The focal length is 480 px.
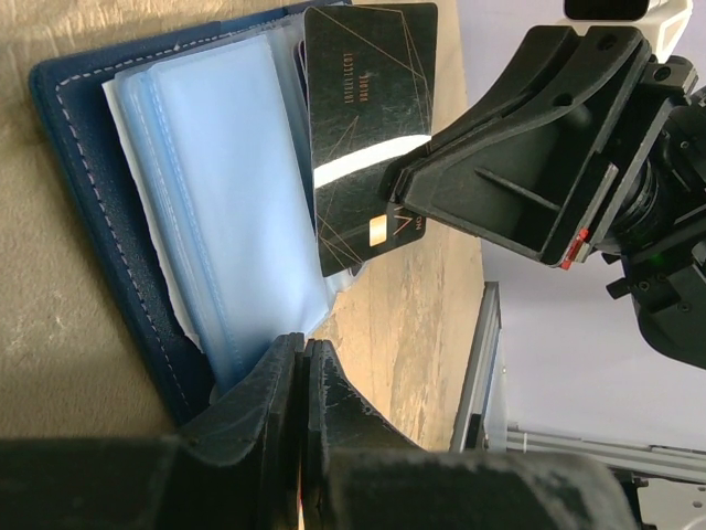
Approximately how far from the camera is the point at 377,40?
5.97 inches

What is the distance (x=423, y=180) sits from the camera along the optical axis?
174 millimetres

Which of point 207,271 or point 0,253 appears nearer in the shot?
point 0,253

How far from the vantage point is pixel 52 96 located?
8.1 cm

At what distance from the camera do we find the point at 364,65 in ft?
0.498

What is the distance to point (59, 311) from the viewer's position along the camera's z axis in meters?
0.088

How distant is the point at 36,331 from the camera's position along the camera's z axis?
0.274ft

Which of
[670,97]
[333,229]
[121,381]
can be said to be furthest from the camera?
[670,97]

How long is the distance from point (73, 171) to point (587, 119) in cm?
19.4

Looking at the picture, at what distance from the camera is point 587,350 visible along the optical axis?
64.4cm

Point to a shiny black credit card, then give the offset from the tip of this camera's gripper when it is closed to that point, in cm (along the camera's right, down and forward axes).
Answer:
[368, 99], offset (2.0, -8.0, 1.0)

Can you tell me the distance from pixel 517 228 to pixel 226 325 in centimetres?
14.2

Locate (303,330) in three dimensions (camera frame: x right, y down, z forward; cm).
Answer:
(-1.7, 2.2, 15.8)

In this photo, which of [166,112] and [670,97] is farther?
[670,97]

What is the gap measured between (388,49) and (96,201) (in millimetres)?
108

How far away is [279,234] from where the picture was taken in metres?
0.140

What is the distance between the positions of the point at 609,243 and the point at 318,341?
0.201 metres

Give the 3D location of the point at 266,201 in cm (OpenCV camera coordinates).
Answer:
(-2.4, -1.8, 13.2)
